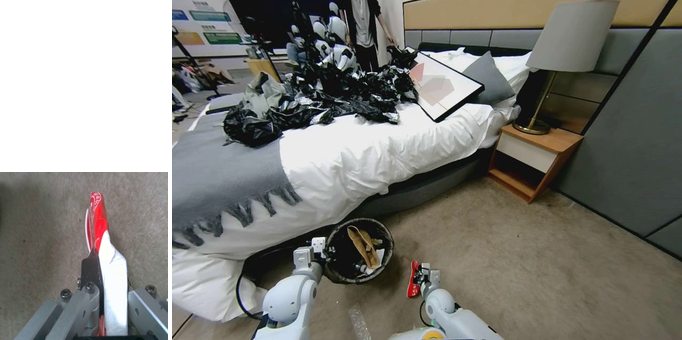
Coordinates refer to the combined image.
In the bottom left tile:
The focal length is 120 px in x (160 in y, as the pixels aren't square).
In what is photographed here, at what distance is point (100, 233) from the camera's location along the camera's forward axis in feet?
0.393

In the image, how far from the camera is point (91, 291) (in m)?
0.087

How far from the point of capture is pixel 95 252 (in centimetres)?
11.9

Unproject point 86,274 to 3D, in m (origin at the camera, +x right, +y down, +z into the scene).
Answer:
(0.002, 0.012, 0.105)

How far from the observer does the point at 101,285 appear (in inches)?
3.83

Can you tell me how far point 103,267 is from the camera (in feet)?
0.338

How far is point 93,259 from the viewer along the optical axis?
115 mm

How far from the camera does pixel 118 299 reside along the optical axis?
0.090 metres

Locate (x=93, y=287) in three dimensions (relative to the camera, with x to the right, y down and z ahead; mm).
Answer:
(7, 17, 87)

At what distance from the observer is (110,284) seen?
0.093 metres

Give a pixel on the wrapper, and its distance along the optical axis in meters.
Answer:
[99, 225], 0.125 meters
